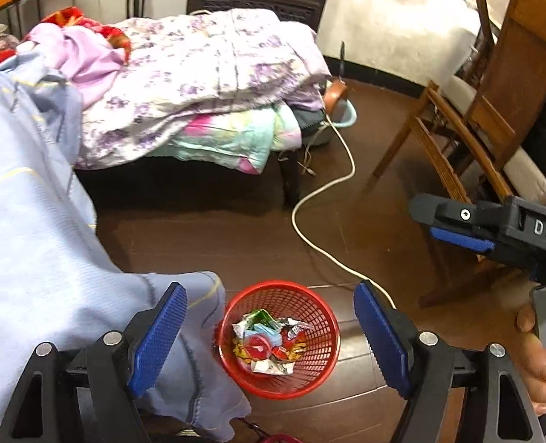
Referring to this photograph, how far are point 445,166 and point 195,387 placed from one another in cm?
74.4

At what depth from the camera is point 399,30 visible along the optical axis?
1.159 meters

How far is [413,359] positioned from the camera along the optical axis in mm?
65

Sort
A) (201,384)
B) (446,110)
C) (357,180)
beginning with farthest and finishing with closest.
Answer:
(357,180) > (446,110) > (201,384)

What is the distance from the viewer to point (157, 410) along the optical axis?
15.3 centimetres

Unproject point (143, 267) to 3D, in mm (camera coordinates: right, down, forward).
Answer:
(-322, 116, 594)

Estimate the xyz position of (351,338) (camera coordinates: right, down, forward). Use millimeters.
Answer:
(200, 298, 600)

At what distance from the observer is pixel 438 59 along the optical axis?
4.286 feet

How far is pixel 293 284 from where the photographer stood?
17.94 inches

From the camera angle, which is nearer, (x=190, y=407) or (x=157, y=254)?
(x=190, y=407)

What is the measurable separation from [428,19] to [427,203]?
1.791 m

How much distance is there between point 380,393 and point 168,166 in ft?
2.957

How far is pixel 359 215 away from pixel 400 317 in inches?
30.57

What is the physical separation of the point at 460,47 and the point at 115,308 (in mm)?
2174

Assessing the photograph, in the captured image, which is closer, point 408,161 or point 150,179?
point 150,179

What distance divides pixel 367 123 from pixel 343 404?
1177 millimetres

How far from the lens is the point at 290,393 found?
35.0 centimetres

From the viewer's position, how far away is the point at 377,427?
1.559 feet

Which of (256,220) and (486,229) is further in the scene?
(256,220)

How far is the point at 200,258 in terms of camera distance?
0.642m

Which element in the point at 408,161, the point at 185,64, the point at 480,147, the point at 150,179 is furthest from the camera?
the point at 408,161

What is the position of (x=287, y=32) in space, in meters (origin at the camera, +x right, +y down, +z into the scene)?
(0.029, -0.375, 0.423)

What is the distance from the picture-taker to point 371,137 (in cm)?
110.1
